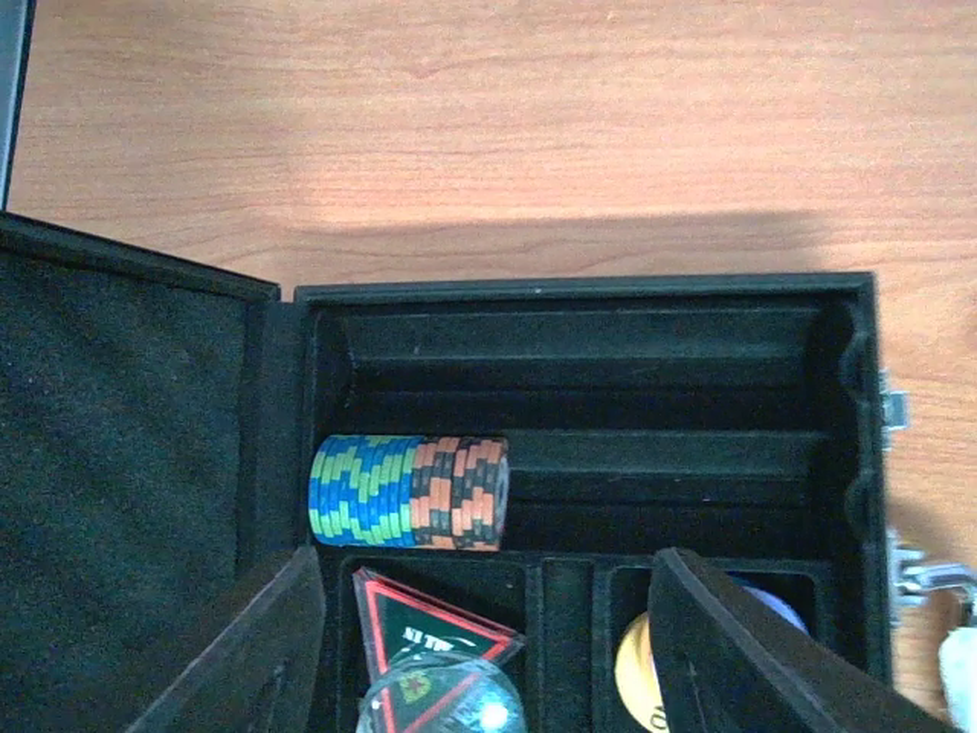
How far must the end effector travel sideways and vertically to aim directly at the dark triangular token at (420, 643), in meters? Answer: 0.025 metres left; 0.118 metres down
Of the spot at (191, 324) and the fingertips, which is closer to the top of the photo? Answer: the spot at (191, 324)
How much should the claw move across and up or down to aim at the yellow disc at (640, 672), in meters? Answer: 0.055 metres right; 0.115 metres down
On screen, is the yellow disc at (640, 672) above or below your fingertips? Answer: below
